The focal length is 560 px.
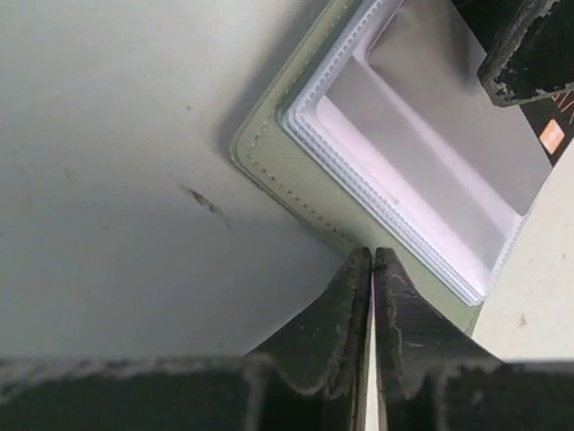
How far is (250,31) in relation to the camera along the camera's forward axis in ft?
0.432

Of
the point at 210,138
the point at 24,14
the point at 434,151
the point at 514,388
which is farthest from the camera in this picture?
the point at 434,151

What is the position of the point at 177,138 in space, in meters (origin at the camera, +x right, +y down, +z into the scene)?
(-0.023, -0.017, 0.124)

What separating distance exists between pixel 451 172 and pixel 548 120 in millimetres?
47

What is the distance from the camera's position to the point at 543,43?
125 mm

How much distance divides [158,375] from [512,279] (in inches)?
7.21

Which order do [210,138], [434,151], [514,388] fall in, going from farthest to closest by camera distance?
[434,151], [210,138], [514,388]

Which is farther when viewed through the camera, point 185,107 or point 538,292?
point 538,292

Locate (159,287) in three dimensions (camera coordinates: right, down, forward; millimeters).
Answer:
(-26, 15, 124)

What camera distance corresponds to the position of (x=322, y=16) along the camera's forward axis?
14.2 cm

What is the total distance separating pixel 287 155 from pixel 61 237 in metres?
0.053

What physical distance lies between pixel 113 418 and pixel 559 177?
21.3cm

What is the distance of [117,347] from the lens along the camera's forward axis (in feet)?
0.394

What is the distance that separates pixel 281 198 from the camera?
139 millimetres

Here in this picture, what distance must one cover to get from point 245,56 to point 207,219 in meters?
0.039

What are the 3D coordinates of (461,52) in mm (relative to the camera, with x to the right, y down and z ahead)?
(51, -48, 157)

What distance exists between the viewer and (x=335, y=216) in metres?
0.147

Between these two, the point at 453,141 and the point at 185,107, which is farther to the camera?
the point at 453,141

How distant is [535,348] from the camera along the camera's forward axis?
20.5 centimetres

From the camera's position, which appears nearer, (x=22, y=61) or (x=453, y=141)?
(x=22, y=61)

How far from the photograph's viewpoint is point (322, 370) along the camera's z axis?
0.239ft

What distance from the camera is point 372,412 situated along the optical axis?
0.518 ft

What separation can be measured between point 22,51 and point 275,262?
0.224 ft
